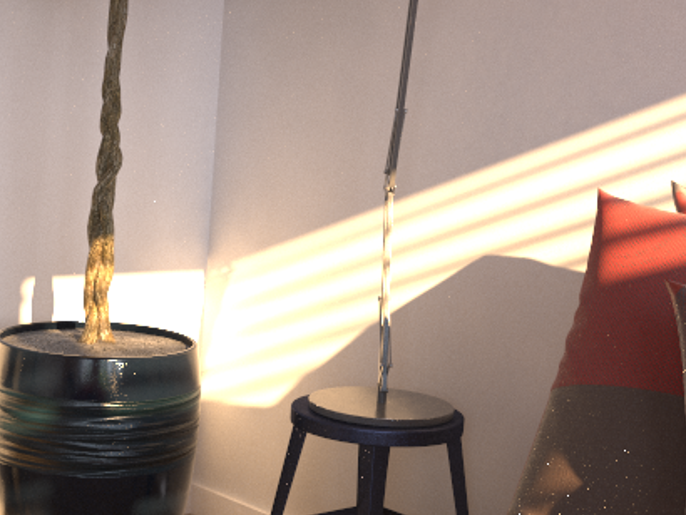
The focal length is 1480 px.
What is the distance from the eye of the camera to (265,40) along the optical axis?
3.49m

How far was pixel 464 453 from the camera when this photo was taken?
10.1ft

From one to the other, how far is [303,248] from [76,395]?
77 cm

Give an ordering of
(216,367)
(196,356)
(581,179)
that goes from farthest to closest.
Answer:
(216,367)
(196,356)
(581,179)

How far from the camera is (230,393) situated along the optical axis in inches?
143

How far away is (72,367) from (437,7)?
3.45 ft

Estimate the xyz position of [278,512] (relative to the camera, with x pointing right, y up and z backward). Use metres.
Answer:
(-0.12, -0.49, -2.86)

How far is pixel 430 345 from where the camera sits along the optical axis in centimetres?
313

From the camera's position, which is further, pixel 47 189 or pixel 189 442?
pixel 47 189

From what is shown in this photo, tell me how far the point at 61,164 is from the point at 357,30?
2.41 ft

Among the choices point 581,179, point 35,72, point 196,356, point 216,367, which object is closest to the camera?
point 581,179

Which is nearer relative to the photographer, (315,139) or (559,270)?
(559,270)

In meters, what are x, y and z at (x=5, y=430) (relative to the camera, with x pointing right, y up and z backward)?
(-0.66, -0.34, -2.90)

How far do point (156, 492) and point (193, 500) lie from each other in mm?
799

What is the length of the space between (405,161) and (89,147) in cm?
75

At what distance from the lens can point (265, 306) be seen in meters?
3.52

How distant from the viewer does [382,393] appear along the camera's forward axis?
2.84 meters

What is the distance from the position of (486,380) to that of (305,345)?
0.55 metres

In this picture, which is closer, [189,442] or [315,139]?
[189,442]

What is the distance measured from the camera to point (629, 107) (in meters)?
2.74

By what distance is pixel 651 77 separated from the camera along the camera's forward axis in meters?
2.70

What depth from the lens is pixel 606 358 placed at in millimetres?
1960

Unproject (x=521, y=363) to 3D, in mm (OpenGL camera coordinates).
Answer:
(353, -210, -2948)
